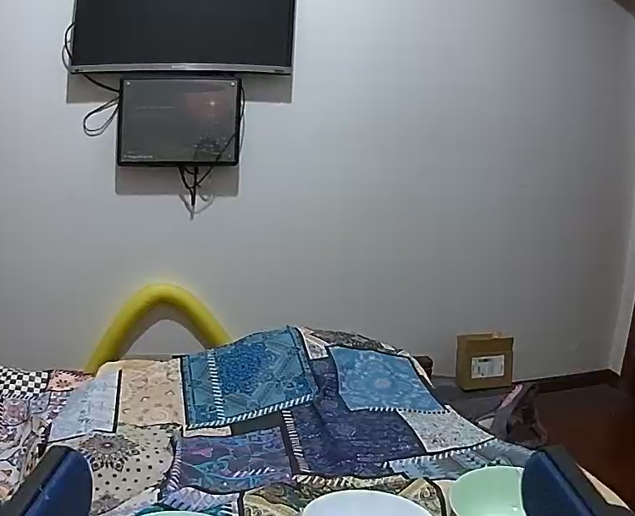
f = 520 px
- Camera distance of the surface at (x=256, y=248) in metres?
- approx. 1.75 metres
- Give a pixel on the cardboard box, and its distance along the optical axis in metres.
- (x=486, y=359), 1.71 metres
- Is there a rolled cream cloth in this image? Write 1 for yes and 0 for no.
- 0
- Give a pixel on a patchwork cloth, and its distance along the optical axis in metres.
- (x=307, y=433), 0.81 metres
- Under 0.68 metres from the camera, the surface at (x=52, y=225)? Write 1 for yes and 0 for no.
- 0
